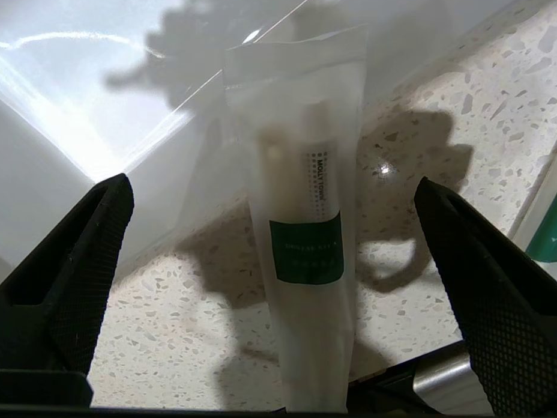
<question>Check which of the point at (x=19, y=304) and the point at (x=482, y=252) is farther from the camera.</question>
<answer>The point at (x=482, y=252)</answer>
<question>What's farther from the viewpoint: the point at (x=307, y=329) or the point at (x=538, y=12)?</question>
<answer>The point at (x=307, y=329)</answer>
<question>Estimate the camera's range to the point at (x=249, y=296).</question>
<answer>17.2 cm</answer>
<question>Work out how far the point at (x=326, y=188) is from the camera's viewpoint.</question>
<answer>12.9 cm</answer>
<question>camera to the point at (x=425, y=160) distance pls</question>
<answer>13.7 cm</answer>
